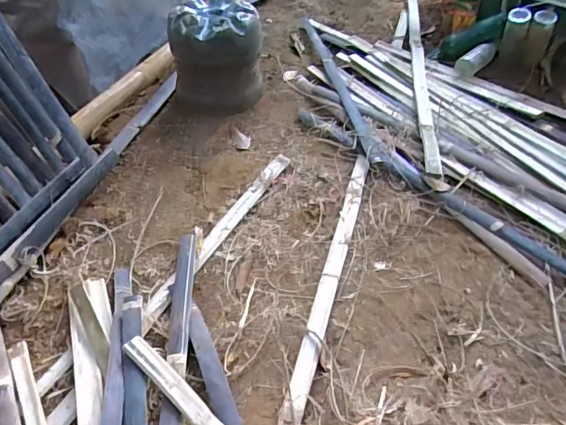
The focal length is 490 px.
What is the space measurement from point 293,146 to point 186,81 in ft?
1.105

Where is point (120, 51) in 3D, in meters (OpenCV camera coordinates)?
(-0.514, -0.506, 1.533)

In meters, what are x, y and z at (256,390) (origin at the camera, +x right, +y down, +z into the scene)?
(-0.044, 0.287, 0.783)

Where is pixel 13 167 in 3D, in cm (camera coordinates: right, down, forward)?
(-57.5, -9.6, 103.8)

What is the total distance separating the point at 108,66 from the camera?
1492mm

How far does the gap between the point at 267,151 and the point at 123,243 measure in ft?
1.398

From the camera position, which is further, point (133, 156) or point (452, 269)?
point (133, 156)

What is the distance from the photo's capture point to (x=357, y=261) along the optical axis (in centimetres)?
96.5

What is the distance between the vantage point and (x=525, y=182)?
1.089m

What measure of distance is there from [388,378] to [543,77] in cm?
109.4

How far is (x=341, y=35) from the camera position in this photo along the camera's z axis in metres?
1.657

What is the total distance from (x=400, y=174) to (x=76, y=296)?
72.5cm

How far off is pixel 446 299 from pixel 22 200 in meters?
0.894

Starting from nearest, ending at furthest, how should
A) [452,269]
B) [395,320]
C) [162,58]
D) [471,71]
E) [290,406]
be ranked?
[290,406] < [395,320] < [452,269] < [471,71] < [162,58]

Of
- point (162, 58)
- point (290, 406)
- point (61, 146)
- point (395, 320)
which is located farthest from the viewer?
point (162, 58)

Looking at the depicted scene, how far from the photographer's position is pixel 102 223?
1.061m

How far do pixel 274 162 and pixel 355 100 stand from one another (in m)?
0.320

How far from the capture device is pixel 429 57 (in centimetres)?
146.8

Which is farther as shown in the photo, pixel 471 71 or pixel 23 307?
pixel 471 71

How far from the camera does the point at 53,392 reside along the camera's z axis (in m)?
0.799

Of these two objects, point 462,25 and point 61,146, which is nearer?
point 61,146

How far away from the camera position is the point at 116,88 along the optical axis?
55.26 inches

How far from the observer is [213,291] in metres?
0.936
